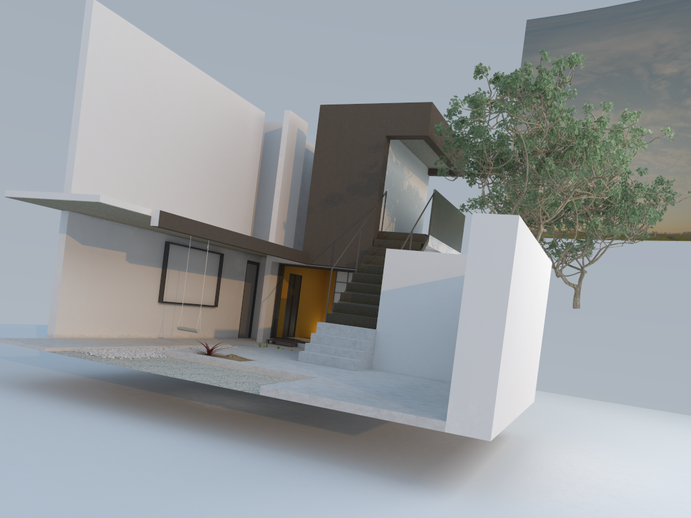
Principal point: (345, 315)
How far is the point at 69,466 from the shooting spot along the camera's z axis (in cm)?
570

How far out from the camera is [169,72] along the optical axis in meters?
11.9

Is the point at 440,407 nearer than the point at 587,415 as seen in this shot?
Yes

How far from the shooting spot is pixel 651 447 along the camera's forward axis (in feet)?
35.2

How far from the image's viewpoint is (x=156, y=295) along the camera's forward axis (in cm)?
1235

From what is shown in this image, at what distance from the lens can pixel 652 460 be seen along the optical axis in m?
9.55

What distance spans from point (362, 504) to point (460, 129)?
28.8 feet

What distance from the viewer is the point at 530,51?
24.2 m

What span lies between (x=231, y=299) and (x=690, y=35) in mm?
18535

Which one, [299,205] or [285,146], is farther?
[299,205]

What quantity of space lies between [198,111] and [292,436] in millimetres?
8081

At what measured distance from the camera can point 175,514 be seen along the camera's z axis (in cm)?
483

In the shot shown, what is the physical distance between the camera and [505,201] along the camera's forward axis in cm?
1321

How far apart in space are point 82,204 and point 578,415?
37.1ft

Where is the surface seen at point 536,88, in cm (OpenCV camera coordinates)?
(306, -365, 957)

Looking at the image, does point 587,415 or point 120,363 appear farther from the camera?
point 587,415

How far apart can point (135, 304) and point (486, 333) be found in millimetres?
7967

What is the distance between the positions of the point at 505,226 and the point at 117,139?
786 centimetres

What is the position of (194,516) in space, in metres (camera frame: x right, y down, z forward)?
(-1.23, 1.63, 4.83)

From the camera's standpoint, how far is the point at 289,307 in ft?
52.3

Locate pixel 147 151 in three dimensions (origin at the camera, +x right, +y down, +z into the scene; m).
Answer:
(-3.87, -3.20, 11.64)

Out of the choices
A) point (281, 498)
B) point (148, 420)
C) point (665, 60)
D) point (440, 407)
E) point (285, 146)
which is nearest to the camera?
point (281, 498)

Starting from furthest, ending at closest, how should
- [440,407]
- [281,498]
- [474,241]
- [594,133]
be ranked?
[594,133], [440,407], [474,241], [281,498]
